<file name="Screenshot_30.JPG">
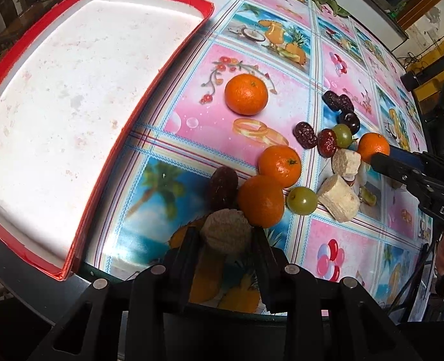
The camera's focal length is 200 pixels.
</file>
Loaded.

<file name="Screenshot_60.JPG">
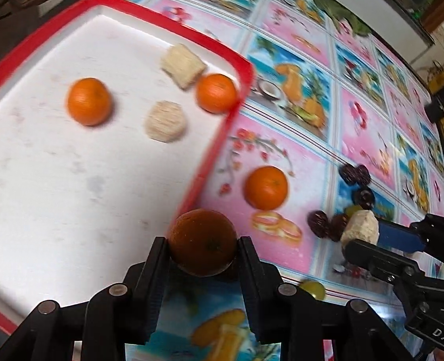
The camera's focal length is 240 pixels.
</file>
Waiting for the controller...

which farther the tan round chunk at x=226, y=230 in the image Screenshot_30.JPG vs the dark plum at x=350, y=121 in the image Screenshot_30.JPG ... The dark plum.
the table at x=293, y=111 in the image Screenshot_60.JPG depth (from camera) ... 27 cm.
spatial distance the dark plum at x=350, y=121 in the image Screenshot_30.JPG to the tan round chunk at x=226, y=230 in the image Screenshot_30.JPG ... 19 cm.
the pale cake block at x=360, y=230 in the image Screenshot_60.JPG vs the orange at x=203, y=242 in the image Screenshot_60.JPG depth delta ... 3 cm.
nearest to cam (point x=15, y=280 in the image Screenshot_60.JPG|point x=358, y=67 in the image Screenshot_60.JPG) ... Point x=15, y=280 in the image Screenshot_60.JPG.
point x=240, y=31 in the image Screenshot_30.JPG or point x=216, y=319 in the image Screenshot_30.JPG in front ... Point x=216, y=319 in the image Screenshot_30.JPG.
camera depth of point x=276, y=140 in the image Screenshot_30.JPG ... 17 cm.
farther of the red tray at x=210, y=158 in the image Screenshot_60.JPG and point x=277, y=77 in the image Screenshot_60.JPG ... Point x=277, y=77 in the image Screenshot_60.JPG.
